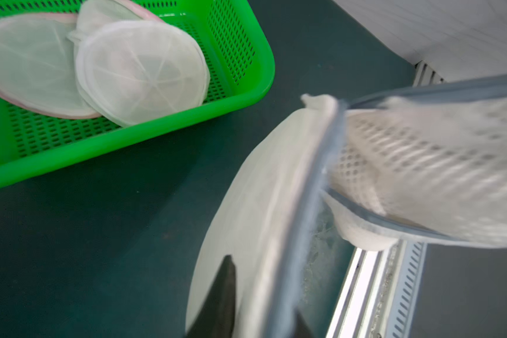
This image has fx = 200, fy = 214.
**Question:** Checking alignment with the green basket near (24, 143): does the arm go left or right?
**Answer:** left

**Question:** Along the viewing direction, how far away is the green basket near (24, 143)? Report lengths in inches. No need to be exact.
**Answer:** 9

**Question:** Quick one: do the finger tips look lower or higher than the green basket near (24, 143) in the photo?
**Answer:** lower

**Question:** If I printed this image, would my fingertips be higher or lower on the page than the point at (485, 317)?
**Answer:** higher

